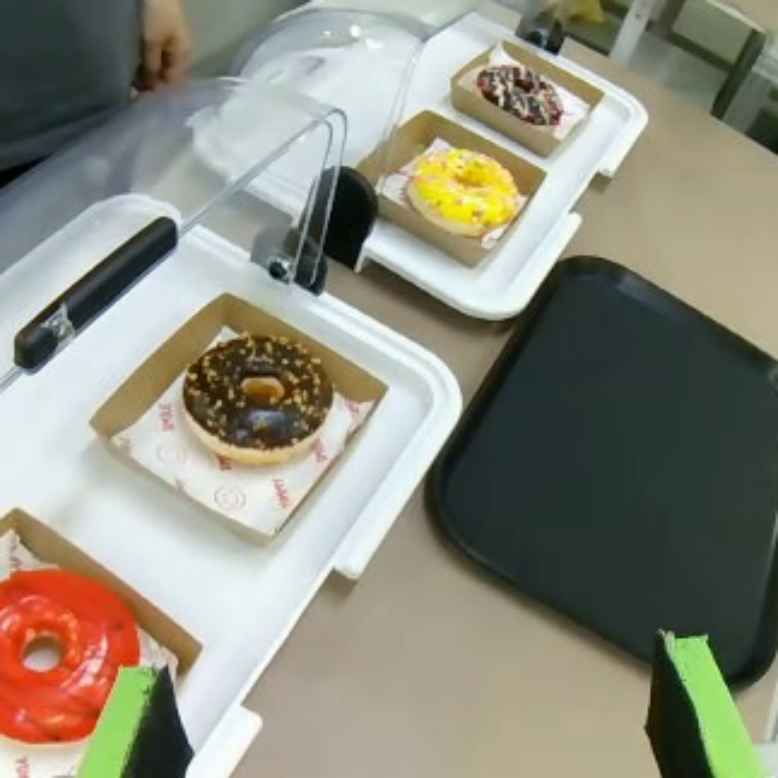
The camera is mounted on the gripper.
**Would the left arm have the shorter reach to the black tray at pixel <620, 470>, if arms stood at the photo's left and right edges?**
No

**Tapping the red donut at pixel <63, 608> on its left side as the camera sees it: will that move the red donut at pixel <63, 608> away from the yellow donut at pixel <466, 193>?**
No

**To grab the black tray at pixel <620, 470>, should the gripper move toward the left or right side of the image?**
Right

**Facing the lens head-on, would the red donut at pixel <63, 608> be off to your left or right?**
Right

